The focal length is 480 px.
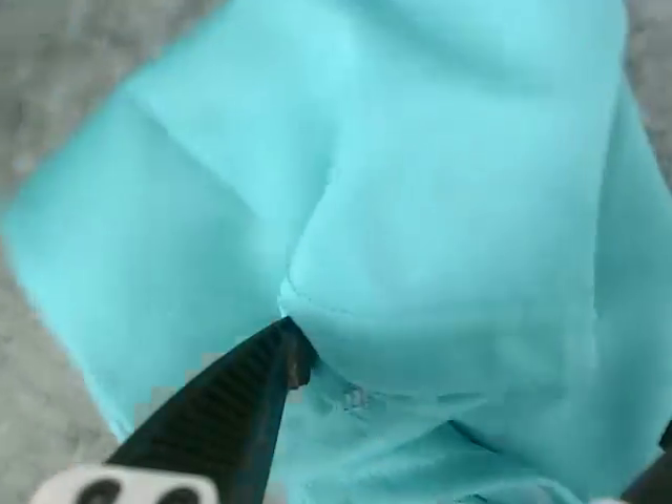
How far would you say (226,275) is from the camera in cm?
13.6

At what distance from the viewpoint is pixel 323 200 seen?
4.99 inches

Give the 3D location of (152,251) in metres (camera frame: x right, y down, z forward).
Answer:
(-0.050, 0.001, 0.134)

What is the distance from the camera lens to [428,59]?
11.5 cm

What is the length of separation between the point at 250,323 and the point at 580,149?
0.099 m

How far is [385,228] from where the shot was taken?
12.6 centimetres

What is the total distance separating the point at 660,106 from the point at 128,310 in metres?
0.162

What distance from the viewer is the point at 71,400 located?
172 mm

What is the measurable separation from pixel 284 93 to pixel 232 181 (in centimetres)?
2.7

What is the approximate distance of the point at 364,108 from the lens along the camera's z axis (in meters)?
0.118

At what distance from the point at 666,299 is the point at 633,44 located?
69mm

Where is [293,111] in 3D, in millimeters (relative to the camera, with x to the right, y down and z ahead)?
(-9, -35, 122)

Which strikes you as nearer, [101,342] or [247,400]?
[247,400]

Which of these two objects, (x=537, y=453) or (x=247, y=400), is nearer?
(x=247, y=400)

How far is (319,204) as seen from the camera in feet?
0.418

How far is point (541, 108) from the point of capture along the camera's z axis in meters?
0.116

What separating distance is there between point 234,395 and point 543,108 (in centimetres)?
9.7

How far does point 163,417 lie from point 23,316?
0.099 m

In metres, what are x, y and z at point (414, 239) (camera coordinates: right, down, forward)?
(0.022, -0.002, 0.126)

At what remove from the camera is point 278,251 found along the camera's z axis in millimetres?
134
